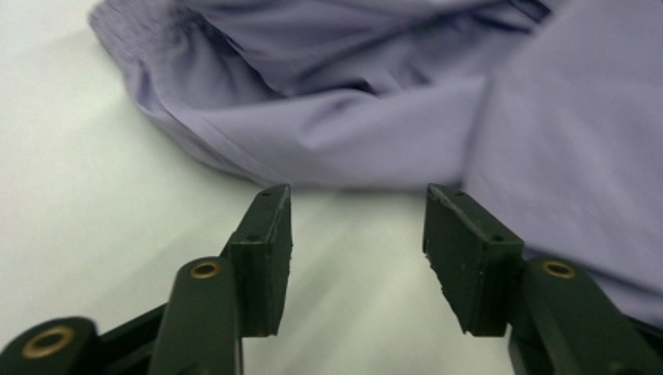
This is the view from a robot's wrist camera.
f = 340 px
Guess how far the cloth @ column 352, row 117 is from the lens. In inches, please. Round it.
It's roughly 5 in from the lens.
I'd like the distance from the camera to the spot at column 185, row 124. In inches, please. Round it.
Its depth is about 5 in.
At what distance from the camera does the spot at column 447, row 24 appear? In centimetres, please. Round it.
The spot at column 447, row 24 sits about 16 cm away.
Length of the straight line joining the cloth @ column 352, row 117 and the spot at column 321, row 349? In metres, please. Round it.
I'd say 0.09 m.
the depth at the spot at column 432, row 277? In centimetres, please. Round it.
Maybe 15 cm.
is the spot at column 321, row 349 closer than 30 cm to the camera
Yes
